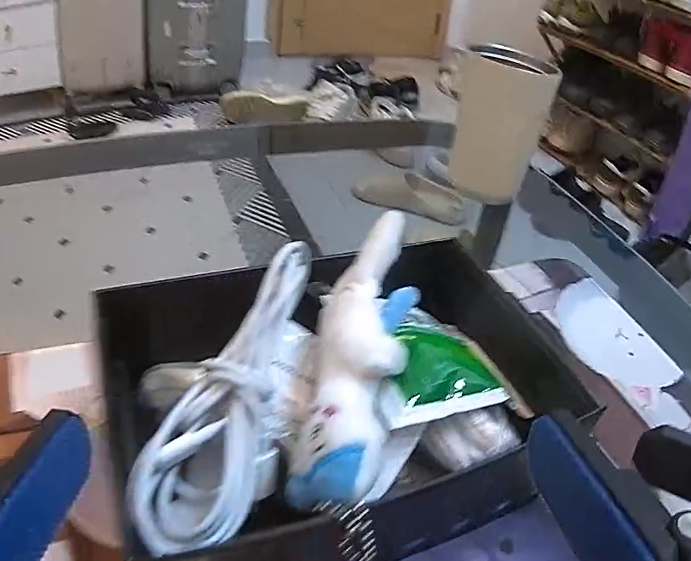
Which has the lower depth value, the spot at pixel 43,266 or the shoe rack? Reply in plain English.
The spot at pixel 43,266 is nearer the lens.
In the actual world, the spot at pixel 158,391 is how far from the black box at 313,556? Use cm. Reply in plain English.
The distance is about 9.4 centimeters.
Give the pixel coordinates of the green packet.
441,369
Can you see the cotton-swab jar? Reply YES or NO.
NO
